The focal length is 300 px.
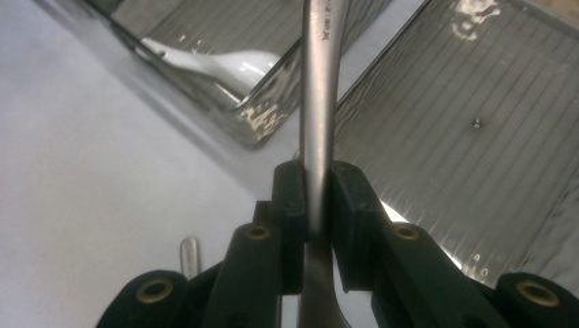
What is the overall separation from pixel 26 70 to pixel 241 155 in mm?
209

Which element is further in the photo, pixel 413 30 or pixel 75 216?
pixel 75 216

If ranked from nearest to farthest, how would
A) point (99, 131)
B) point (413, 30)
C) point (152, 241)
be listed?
point (413, 30) < point (152, 241) < point (99, 131)

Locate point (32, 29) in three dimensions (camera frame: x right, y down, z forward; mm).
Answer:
(-235, -123, 270)

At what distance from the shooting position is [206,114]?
23.3 centimetres

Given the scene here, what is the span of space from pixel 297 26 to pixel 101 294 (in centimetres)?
25.7

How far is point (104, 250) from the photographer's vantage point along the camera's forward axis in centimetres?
21.5

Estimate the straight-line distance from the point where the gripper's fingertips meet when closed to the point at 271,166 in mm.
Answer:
117

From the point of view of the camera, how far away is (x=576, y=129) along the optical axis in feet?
0.74

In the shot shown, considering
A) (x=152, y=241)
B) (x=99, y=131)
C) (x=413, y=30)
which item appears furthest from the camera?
(x=99, y=131)

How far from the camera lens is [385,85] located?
9.38 inches

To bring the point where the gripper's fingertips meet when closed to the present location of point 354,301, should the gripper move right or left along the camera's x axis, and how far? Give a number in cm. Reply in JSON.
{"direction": "right", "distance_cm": 3.5}

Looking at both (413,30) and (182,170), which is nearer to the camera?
(413,30)

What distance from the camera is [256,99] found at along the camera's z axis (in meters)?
0.17

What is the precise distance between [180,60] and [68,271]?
17.9 cm

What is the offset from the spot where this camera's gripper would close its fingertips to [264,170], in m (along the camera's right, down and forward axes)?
(-0.028, -0.002, 0.114)

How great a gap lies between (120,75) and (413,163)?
25.0 cm

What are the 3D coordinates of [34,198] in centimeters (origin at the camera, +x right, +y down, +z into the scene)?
(-19.6, 2.7, 22.7)

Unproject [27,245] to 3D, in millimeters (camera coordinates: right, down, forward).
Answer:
(-193, 60, 218)

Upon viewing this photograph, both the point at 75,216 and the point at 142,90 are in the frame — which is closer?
the point at 75,216

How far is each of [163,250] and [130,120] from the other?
10.9cm

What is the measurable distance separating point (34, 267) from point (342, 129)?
246mm

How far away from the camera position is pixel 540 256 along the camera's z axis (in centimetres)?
19.3

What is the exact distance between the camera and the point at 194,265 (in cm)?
20.7

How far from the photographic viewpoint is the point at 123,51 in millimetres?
259

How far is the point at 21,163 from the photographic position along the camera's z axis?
23.6 cm

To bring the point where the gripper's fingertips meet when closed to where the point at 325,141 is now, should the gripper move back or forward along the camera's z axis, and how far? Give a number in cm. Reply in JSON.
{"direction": "back", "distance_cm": 2.7}
